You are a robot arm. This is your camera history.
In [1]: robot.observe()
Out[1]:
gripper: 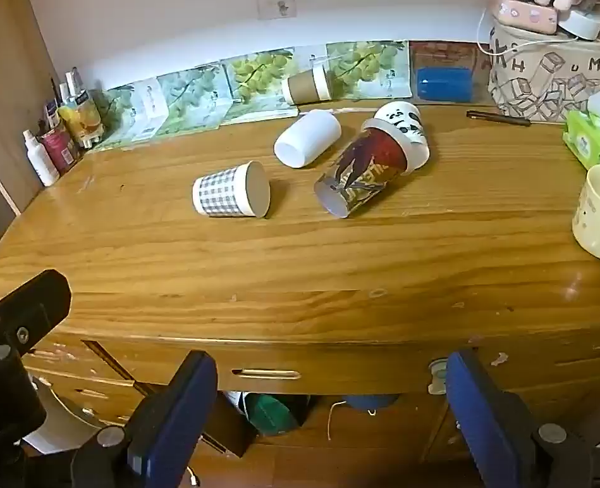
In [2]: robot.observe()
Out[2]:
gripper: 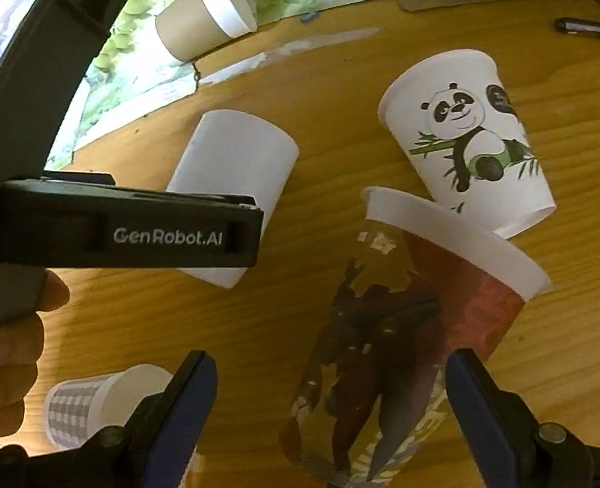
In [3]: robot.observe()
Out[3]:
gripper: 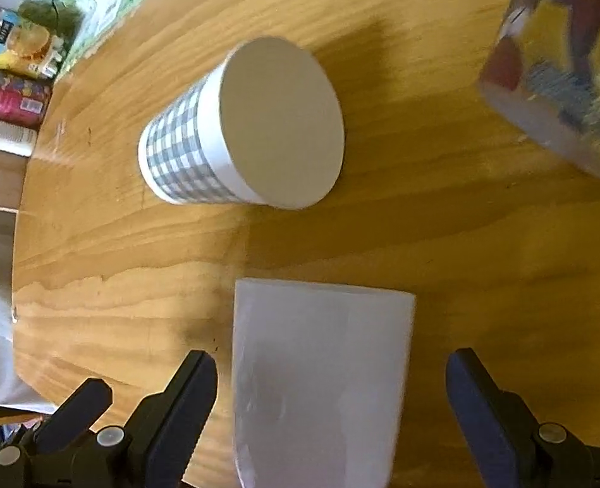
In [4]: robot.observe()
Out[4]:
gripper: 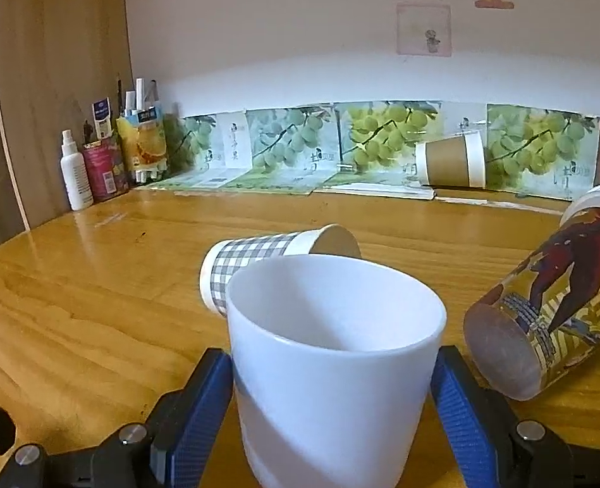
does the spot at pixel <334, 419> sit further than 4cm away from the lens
Yes

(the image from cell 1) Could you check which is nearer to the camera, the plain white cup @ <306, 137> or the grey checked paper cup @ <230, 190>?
The grey checked paper cup is nearer the lens.

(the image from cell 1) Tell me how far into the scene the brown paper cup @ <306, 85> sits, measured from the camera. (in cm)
Somewhere near 66.7cm.

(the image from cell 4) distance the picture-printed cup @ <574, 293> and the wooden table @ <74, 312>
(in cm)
Looks like 35.0cm.

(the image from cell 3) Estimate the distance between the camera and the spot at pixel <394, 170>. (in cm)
Maybe 16.0cm.

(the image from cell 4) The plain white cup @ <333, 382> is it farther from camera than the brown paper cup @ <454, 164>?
No

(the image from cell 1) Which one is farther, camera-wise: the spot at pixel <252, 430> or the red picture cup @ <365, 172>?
The spot at pixel <252, 430> is deeper.

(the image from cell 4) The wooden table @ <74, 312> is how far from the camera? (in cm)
It's roughly 28.9cm from the lens.

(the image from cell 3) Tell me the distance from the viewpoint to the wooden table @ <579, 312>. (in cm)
Estimated at 11.1cm.

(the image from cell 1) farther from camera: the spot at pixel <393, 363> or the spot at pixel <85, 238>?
Probably the spot at pixel <85, 238>.

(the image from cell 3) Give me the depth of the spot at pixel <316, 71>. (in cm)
16.1cm, roughly.

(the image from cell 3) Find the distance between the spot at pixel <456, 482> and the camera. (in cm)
12.8cm from the camera.

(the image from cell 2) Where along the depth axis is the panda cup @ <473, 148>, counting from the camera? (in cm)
I'd say 15.3cm.

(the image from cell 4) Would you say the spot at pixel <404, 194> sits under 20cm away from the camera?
No

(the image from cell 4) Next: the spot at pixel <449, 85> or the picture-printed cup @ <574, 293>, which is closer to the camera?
The picture-printed cup @ <574, 293> is in front.

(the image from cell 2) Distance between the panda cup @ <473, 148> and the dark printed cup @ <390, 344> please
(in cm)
approx 9.1cm

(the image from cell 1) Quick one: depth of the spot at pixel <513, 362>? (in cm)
38.2cm from the camera.

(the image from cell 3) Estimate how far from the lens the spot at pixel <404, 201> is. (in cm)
The depth is 15.6cm.

